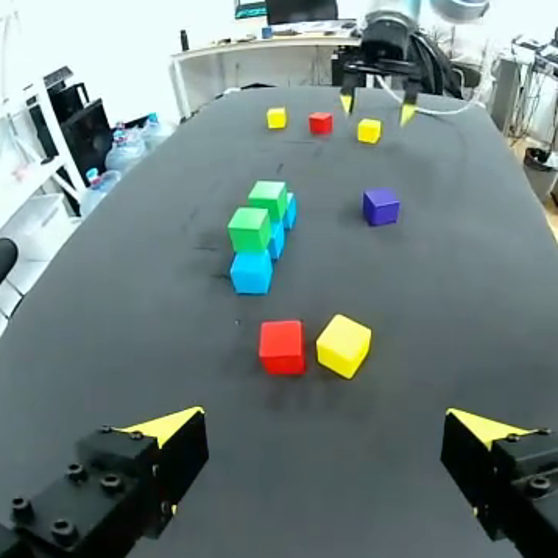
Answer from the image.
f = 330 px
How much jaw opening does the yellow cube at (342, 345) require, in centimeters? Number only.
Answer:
3.4
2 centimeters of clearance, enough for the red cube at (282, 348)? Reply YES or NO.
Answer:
NO
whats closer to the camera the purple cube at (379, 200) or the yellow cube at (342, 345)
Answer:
yellow cube
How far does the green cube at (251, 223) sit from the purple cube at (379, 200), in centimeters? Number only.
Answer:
14.4
